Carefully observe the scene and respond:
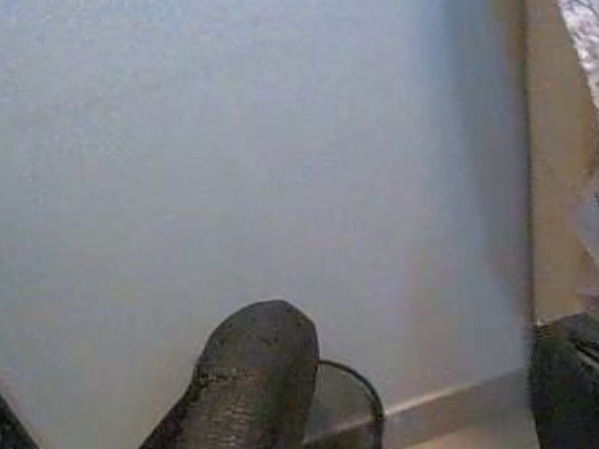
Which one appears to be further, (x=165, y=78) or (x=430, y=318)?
(x=430, y=318)

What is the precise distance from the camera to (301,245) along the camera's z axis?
87.2 cm

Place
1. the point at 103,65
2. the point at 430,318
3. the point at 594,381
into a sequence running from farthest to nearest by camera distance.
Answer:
the point at 430,318 > the point at 103,65 > the point at 594,381

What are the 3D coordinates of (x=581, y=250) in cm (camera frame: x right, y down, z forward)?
(32.8, 3.0, 76.7)

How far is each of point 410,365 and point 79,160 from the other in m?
0.520

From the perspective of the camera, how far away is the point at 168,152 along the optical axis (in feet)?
2.637

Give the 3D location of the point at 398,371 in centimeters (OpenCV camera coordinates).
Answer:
(14.4, 21.6, 97.5)

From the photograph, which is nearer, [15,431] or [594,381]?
[594,381]

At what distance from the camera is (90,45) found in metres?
0.748

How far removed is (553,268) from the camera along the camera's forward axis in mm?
862

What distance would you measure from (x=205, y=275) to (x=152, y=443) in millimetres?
802

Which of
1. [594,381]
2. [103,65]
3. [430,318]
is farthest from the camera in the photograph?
[430,318]

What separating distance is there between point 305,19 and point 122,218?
1.011ft

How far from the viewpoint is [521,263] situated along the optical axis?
36.85 inches

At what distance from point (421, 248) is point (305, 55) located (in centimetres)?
29.1

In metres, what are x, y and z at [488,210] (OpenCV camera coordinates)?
(0.252, -0.018, 0.897)

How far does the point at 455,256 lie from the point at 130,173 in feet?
1.401

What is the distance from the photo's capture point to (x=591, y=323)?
0.280ft

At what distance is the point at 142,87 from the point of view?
0.773 m

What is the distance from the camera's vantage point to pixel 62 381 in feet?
2.872

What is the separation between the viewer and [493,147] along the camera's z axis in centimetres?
86.7

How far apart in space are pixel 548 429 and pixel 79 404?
2.911 ft
